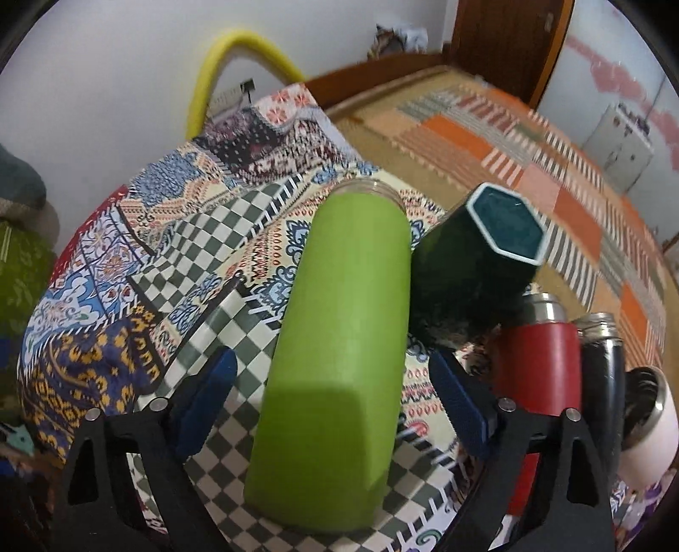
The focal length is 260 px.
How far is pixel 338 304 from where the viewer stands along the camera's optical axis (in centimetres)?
10.6

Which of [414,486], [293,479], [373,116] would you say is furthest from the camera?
[373,116]

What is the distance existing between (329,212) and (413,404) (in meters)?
0.12

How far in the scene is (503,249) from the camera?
0.09m

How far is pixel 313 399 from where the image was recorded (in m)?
0.09

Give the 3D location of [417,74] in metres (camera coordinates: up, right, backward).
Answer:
(0.741, 0.305, -0.682)

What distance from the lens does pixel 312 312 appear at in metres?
0.11

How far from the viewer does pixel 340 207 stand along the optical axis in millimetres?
131

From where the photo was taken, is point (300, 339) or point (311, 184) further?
point (311, 184)

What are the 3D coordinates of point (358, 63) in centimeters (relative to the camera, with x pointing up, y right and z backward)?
(57.0, 6.9, -50.5)

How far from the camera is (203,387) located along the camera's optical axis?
0.250ft

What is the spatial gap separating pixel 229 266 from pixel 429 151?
20.03 inches

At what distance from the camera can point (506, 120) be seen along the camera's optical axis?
0.59m

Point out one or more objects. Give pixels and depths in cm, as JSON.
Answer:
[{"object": "lime-green cup", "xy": [335, 361], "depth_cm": 9.4}]

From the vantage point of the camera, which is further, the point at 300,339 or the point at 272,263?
the point at 272,263

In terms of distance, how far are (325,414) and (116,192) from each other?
435 millimetres

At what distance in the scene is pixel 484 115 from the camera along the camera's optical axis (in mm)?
586

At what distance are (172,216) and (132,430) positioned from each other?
12.66 inches
